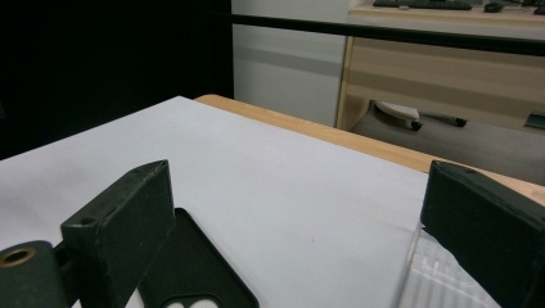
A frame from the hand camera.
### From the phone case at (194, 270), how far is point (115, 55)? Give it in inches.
53.8 in.

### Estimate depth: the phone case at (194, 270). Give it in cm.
27.3 cm.

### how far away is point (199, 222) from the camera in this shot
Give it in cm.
32.9 cm.

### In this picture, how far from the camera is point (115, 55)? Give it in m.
1.316 m.

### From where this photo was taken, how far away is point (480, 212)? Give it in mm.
72 mm.

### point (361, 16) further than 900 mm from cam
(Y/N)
Y.

